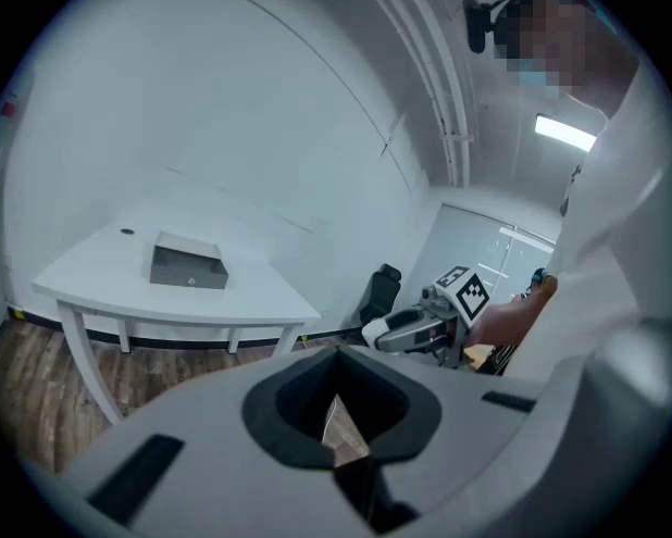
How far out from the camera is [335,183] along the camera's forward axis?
109.2cm

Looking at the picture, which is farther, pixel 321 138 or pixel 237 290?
pixel 321 138

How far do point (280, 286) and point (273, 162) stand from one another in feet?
2.21

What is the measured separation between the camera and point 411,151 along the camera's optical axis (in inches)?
61.00

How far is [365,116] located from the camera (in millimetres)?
1007

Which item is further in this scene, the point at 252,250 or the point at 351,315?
the point at 351,315

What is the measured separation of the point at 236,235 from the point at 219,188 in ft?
0.86

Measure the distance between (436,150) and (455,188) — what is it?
26.32 inches

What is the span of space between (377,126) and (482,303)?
1.58m

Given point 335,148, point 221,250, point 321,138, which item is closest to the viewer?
point 221,250

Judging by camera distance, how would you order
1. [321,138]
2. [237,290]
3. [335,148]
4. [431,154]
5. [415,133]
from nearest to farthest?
1. [237,290]
2. [321,138]
3. [335,148]
4. [415,133]
5. [431,154]

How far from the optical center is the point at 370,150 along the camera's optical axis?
1.18 meters

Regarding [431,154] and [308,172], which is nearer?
[308,172]

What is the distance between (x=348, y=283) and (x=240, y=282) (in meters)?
1.21

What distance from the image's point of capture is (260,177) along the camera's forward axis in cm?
76.6

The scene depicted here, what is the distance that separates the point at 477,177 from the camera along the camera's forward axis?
173.3 cm

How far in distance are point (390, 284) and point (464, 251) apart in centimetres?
105.7

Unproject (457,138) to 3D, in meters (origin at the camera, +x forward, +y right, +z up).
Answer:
(1.215, 1.284, 1.375)

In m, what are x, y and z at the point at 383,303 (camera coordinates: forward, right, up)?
(2.032, 0.604, -0.446)

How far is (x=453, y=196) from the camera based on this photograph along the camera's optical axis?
6.372 feet

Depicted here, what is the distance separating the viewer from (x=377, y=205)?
4.948 ft

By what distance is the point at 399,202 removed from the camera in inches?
68.73

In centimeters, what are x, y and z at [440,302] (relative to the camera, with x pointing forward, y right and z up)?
(22.6, 16.2, -5.2)
